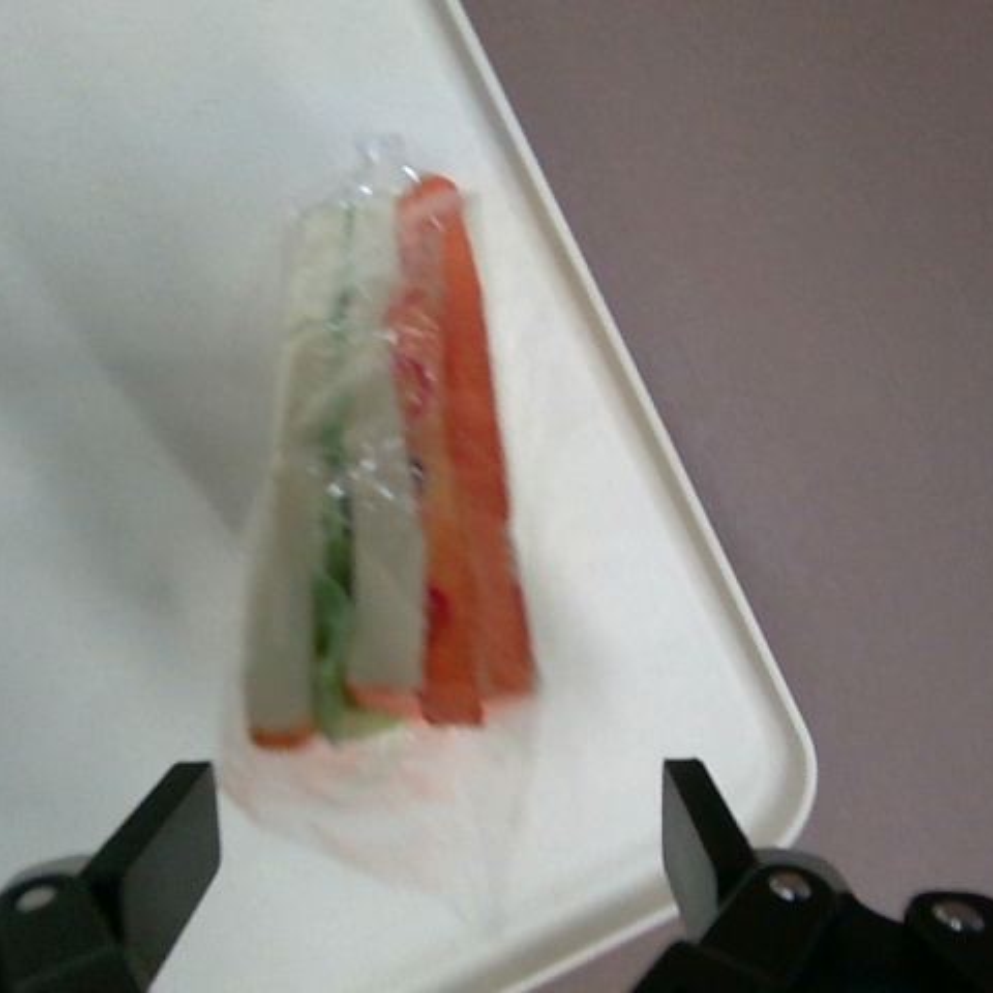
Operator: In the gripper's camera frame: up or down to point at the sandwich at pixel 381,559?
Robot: Up
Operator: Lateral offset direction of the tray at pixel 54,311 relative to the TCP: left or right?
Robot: Left
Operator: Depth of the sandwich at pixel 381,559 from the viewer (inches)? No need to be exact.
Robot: 6 inches
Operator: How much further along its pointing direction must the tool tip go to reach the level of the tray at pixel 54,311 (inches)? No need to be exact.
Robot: 3 inches
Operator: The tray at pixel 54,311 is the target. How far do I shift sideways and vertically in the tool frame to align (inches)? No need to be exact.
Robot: Left: 4 inches, up: 4 inches
